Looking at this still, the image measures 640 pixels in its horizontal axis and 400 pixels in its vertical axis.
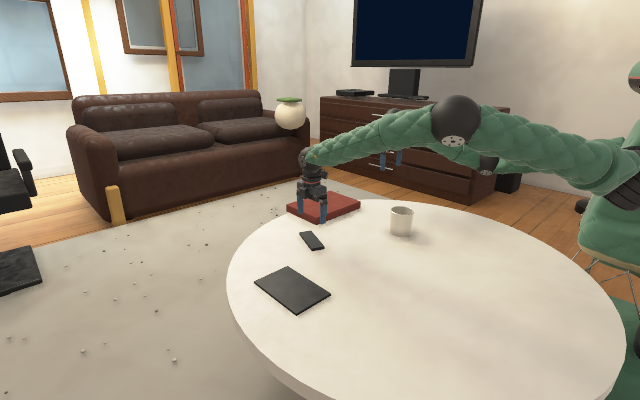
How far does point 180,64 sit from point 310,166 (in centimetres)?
355.5

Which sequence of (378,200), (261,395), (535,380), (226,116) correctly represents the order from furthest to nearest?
(226,116) → (378,200) → (261,395) → (535,380)

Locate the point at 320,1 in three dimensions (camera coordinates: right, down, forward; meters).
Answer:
(0.007, -2.786, 4.806)

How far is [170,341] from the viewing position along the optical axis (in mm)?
1400

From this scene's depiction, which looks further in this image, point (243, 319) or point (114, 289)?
point (114, 289)

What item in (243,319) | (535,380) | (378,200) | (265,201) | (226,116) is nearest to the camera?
(535,380)

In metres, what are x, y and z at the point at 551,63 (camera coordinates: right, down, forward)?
(2.072, -1.222, 3.064)

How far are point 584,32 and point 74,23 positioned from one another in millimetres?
4483

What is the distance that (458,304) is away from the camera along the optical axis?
944 mm

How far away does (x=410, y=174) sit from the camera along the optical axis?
3197 mm

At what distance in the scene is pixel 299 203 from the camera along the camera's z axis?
126.1cm

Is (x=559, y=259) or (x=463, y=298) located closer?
(x=463, y=298)

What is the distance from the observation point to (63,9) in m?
3.079

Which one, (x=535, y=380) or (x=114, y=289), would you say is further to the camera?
(x=114, y=289)

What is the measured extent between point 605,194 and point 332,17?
15.117 feet

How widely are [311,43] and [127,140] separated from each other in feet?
11.440

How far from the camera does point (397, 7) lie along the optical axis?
3.203 m

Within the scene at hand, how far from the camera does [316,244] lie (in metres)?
1.232

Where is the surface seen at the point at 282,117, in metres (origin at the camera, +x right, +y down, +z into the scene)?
(-0.345, -0.759, 3.151)

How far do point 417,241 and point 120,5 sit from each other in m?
3.815

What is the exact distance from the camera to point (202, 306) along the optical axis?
1606 millimetres

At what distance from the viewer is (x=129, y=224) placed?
2430mm

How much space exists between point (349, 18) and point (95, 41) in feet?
9.716
